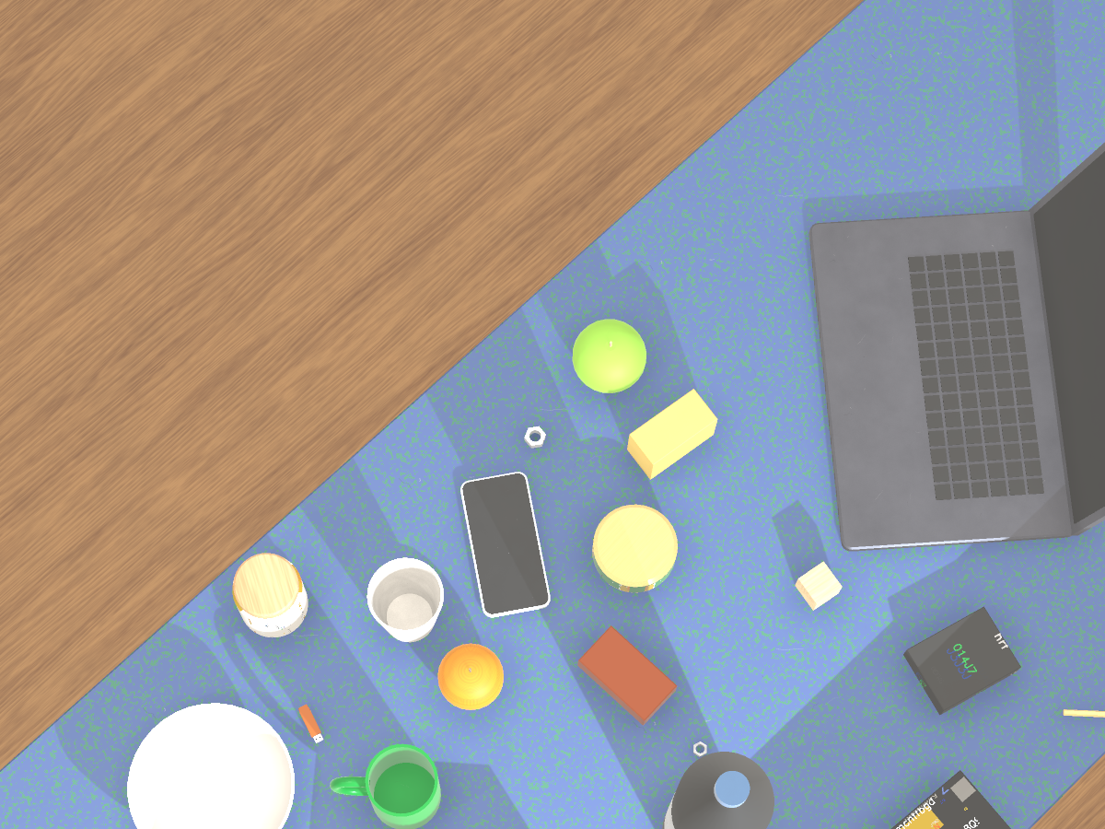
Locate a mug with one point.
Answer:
(397,787)

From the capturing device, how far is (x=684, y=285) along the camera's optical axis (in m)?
2.665

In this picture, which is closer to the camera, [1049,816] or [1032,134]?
[1032,134]

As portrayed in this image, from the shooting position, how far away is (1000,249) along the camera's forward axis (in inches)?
105.05

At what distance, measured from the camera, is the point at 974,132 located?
271.8 centimetres

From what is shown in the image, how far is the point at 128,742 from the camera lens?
2.520 metres

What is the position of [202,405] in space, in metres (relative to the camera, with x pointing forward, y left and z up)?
(3.405, 0.469, 0.012)

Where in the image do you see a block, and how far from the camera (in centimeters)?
[627,675], 251.6 centimeters

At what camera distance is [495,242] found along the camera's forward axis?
3.476 meters

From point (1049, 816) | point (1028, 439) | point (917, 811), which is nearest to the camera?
point (917, 811)

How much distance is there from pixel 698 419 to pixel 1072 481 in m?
0.386

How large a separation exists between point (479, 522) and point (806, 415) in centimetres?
35.6

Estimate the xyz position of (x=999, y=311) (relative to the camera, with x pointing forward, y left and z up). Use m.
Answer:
(2.647, -0.465, 0.107)

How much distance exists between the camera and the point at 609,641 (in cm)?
252.6

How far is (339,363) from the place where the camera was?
342.4 centimetres

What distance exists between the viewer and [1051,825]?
326.3 centimetres

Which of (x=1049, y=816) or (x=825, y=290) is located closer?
(x=825, y=290)

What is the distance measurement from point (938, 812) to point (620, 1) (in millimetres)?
1516

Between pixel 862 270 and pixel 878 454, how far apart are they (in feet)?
0.656
